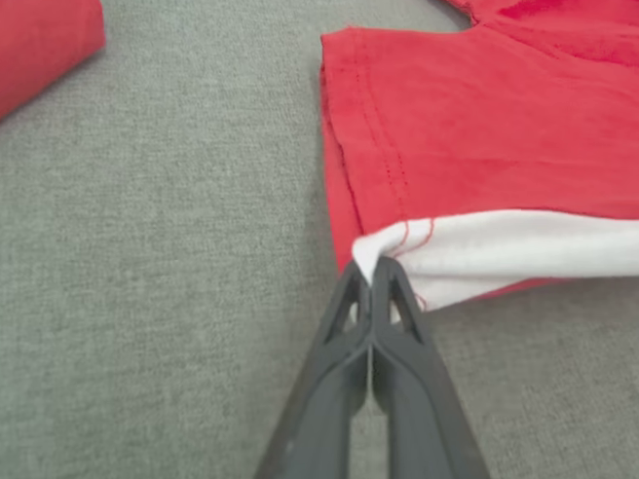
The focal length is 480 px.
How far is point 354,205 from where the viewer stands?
6.05 inches

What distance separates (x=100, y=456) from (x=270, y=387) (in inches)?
1.62

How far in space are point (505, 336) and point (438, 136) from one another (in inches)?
3.06

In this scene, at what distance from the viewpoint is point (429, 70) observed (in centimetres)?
19.9

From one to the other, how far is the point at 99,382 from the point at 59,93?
103 millimetres

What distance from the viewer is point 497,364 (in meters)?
0.140

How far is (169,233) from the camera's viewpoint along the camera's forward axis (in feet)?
0.478

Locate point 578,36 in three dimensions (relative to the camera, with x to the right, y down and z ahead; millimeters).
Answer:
(128, -101, 222)

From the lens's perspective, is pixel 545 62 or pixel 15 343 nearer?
pixel 15 343

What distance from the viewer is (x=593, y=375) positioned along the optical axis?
14.4 centimetres

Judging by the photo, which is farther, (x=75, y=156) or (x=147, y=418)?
(x=75, y=156)

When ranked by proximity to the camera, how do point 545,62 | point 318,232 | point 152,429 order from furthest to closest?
point 545,62
point 318,232
point 152,429

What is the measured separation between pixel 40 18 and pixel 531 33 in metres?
0.208

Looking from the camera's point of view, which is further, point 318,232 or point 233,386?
point 318,232

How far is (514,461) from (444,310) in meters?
0.046

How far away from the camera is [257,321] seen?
0.136m

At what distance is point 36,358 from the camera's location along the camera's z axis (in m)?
0.124

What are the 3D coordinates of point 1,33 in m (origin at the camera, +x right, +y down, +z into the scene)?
(-0.097, -0.063, 0.150)

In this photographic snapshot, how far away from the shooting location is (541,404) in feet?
0.448

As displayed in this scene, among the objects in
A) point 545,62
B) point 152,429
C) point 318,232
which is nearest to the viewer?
point 152,429

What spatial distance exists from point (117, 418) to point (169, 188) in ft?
0.224

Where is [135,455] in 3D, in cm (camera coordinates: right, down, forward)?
(-4.3, 5.1, 11.7)

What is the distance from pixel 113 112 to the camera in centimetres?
16.8
